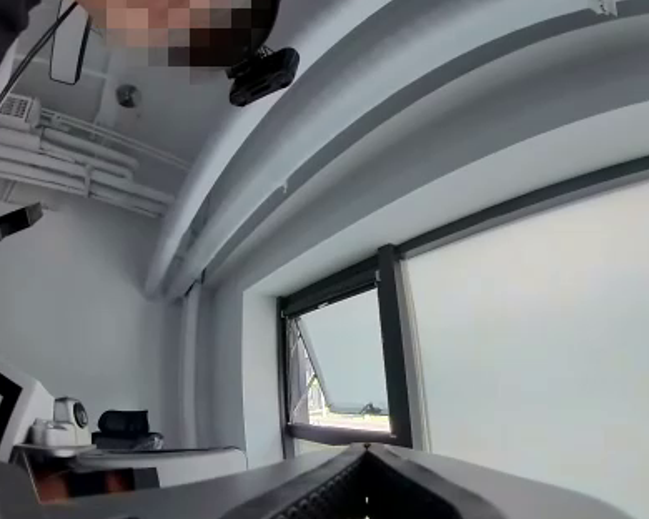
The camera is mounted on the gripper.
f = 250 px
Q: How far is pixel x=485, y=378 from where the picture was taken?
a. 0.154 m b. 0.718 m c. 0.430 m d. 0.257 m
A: b
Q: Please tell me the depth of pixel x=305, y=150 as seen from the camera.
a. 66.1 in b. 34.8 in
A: b
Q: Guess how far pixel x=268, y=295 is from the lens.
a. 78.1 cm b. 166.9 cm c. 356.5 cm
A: b
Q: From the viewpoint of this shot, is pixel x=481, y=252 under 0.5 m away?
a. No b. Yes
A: a
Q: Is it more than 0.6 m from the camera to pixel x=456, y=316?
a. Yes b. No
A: a
